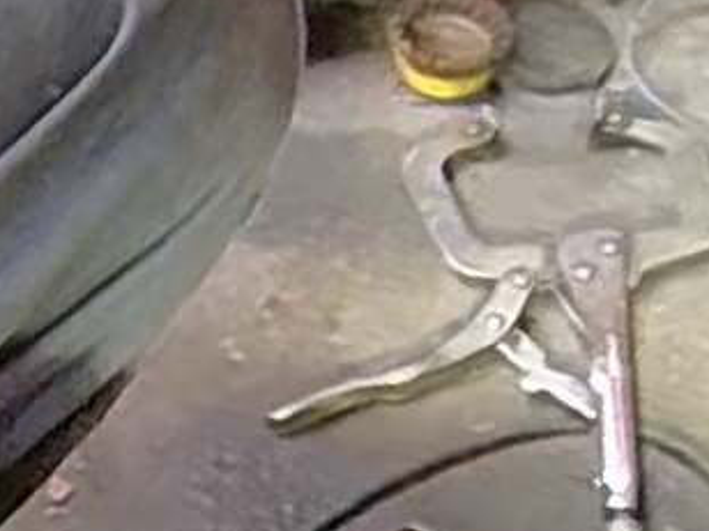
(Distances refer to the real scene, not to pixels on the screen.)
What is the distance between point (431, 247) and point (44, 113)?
52.5 cm

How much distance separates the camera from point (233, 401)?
0.775m

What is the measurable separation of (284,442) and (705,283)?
24.1 centimetres

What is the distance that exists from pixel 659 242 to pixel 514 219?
0.077 metres

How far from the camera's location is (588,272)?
813mm

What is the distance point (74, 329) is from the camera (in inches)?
14.22

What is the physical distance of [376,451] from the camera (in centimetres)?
76.1

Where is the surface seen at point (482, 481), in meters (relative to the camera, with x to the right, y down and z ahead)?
(0.059, 0.100, 0.748)

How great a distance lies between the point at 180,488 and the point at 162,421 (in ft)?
0.136

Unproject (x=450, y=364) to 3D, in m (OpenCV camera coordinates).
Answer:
(0.046, 0.048, 0.786)

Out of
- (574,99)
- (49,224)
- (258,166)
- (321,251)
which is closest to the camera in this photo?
(49,224)

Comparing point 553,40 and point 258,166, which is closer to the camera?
point 258,166

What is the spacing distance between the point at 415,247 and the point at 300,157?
0.092 metres

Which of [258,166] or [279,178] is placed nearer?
[258,166]

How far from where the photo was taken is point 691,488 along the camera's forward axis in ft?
2.496

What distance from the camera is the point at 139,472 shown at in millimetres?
748

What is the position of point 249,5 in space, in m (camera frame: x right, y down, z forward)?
(-0.022, -0.054, 0.339)

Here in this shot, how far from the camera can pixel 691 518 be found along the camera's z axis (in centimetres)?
75.3

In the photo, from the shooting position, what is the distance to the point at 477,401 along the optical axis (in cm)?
77.9

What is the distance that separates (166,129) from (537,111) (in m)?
0.588

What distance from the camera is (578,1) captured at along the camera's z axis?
0.991 meters

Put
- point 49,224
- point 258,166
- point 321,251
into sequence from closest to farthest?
point 49,224
point 258,166
point 321,251
